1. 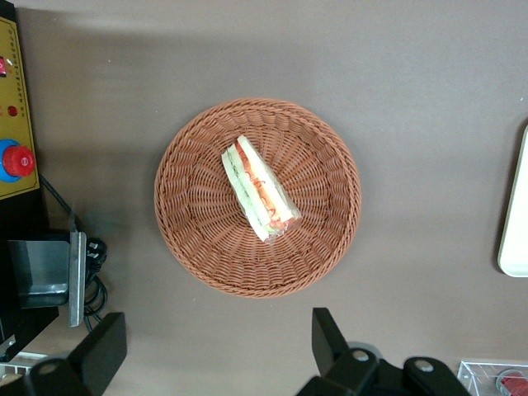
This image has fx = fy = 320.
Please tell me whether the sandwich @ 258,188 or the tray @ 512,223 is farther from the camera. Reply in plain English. That would be the tray.
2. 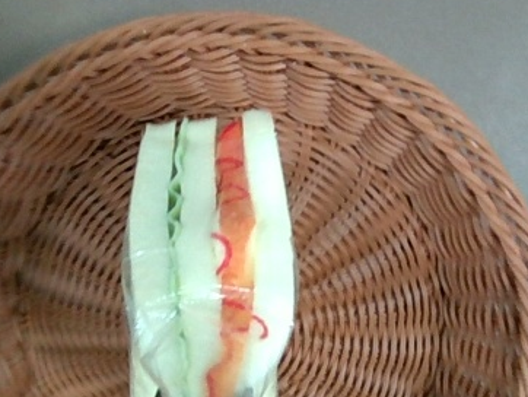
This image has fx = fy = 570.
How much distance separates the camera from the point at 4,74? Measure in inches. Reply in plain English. It's 11.2 inches away.
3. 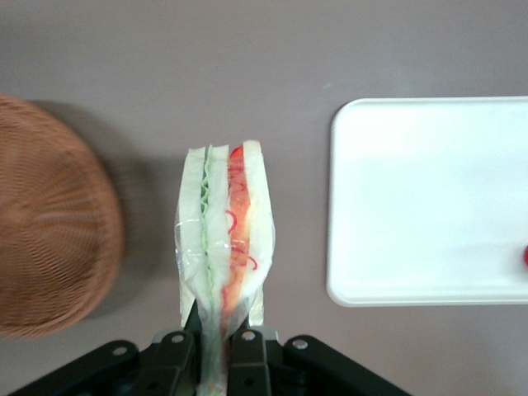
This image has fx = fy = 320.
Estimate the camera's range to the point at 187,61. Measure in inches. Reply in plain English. Its depth is about 14.7 inches.
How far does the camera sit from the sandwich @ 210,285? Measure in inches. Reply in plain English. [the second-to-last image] Roughly 5.5 inches.
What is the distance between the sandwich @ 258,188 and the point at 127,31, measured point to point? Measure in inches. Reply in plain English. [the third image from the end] 11.7 inches or so.
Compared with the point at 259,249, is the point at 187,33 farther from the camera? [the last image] Yes
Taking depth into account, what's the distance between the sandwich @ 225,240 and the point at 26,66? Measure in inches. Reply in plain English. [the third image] Roughly 15.5 inches in a straight line.
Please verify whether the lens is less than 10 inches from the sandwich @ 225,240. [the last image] Yes
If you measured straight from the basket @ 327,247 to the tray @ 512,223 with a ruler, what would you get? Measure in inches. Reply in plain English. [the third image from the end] My estimate is 12.1 inches.
